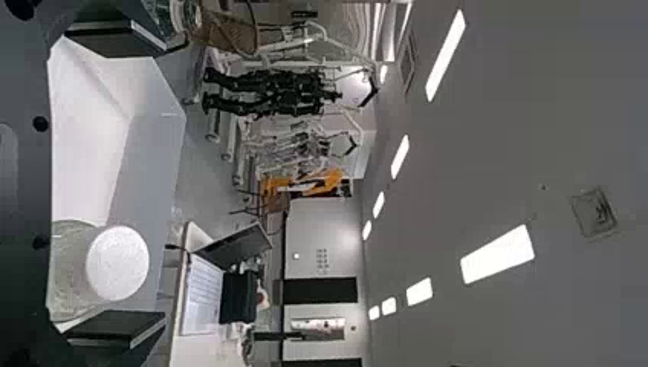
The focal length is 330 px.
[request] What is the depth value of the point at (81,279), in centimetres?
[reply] Approximately 18 cm.
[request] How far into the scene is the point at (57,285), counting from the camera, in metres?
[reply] Somewhere near 0.18 m.
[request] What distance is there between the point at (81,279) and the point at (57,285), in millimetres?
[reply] Just about 17 mm.
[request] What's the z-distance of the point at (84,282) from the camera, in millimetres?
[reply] 178 mm, roughly.
